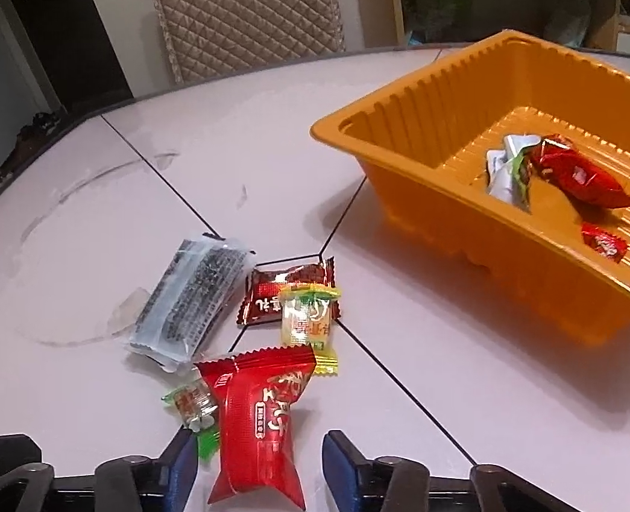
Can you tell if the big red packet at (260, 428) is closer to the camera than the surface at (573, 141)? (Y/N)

Y

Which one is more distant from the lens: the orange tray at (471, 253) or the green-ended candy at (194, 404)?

the orange tray

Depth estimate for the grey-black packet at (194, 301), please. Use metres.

around 0.227 m

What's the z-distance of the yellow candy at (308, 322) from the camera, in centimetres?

around 21.4 cm

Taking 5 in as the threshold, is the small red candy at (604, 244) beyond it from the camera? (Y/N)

Y

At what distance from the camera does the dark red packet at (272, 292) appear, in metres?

around 0.235 m

